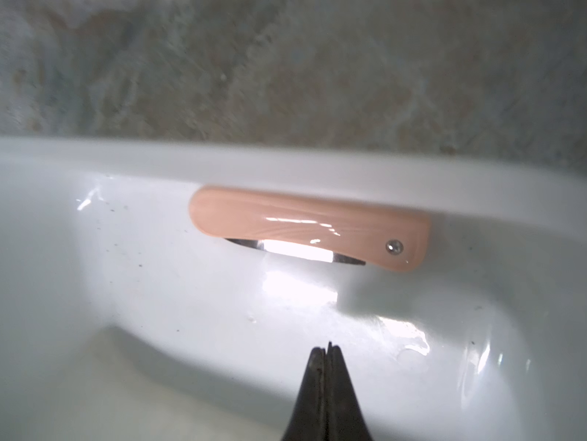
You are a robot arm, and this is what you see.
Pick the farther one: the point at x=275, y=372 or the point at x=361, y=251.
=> The point at x=275, y=372 is the more distant one.
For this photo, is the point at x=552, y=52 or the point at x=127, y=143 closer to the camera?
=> The point at x=552, y=52 is closer to the camera.
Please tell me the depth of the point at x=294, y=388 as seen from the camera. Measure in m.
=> Roughly 0.127 meters.
